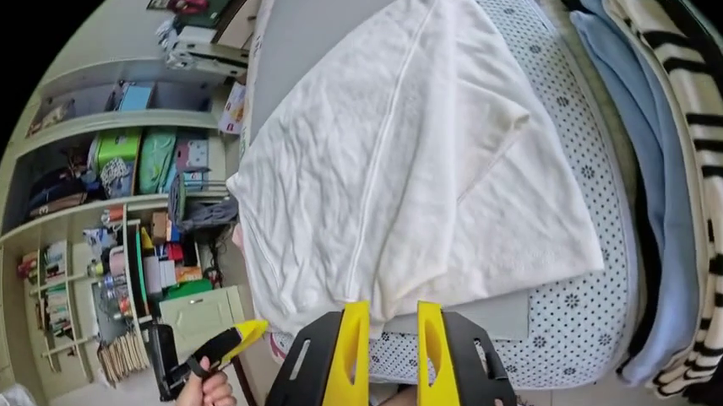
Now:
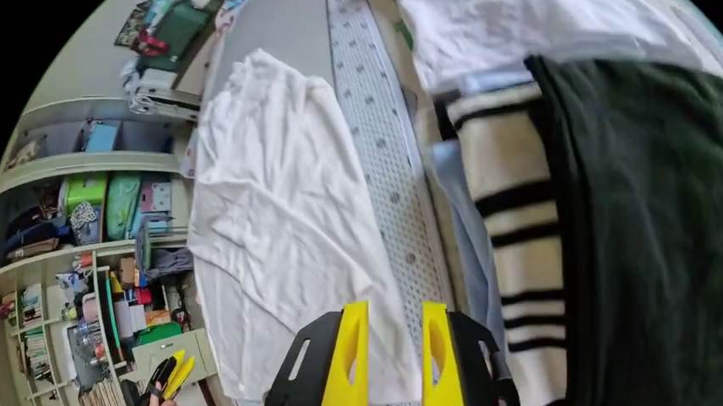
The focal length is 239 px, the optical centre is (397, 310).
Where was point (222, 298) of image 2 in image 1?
[268, 220]
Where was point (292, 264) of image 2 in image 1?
[393, 149]
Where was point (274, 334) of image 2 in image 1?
[343, 257]
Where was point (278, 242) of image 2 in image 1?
[369, 126]
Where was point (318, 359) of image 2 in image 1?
on the gripper
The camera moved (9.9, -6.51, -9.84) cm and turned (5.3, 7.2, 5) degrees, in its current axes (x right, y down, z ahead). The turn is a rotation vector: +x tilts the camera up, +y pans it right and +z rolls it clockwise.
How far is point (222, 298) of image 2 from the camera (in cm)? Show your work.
Same point in image 1: (268, 220)
Lens distortion: too large to triangulate
Estimated depth ≈ 39.8 cm
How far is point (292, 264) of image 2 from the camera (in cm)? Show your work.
Same point in image 1: (393, 149)
Lens distortion: too large to triangulate
Estimated depth ≈ 29.8 cm
